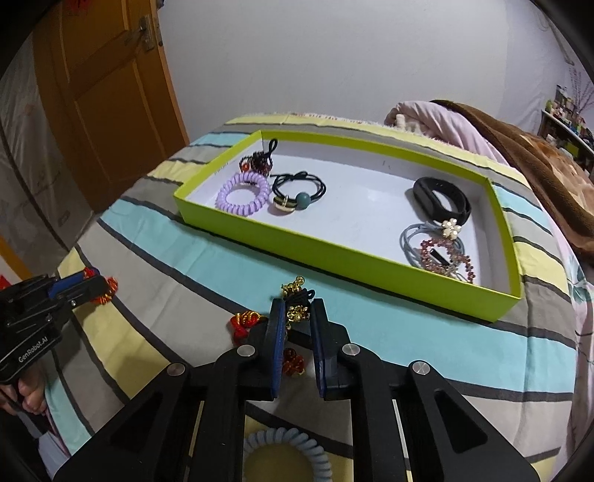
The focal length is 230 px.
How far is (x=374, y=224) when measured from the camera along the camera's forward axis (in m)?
0.178

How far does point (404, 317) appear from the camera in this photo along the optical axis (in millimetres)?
126

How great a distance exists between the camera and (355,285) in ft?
0.477

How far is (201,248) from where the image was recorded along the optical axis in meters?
0.179

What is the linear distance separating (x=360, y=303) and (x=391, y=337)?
30mm

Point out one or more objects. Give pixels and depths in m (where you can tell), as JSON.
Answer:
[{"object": "lime green box", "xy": [334, 252], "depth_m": 0.132}, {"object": "pale blue spiral hair tie", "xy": [286, 449]}, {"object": "brown blanket", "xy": [519, 148]}, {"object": "black band", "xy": [441, 198]}]

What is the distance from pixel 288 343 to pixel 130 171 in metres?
1.327

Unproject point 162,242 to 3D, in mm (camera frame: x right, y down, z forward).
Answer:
(-124, -6, 189)

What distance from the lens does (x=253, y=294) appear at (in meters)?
0.149

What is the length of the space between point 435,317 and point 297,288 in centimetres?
9.2

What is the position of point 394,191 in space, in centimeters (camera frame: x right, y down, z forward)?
(9.8, -5.7, 20.6)

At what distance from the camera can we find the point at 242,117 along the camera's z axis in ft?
1.364

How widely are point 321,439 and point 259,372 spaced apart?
65 millimetres

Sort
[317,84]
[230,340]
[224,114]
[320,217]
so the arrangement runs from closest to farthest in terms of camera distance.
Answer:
1. [230,340]
2. [320,217]
3. [317,84]
4. [224,114]

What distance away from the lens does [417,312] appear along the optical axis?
12.7 cm

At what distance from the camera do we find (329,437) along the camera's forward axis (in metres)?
0.087

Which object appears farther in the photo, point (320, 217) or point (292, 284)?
point (320, 217)

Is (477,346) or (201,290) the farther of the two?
(201,290)
